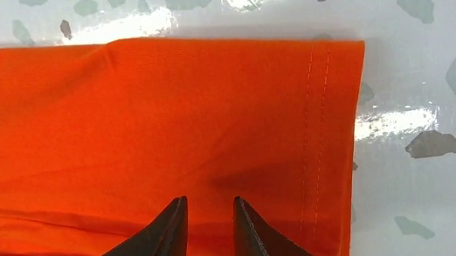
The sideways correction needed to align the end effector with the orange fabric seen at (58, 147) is 8 cm left.
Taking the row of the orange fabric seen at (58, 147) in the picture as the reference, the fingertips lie below it.
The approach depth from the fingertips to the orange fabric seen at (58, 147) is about 4 cm.
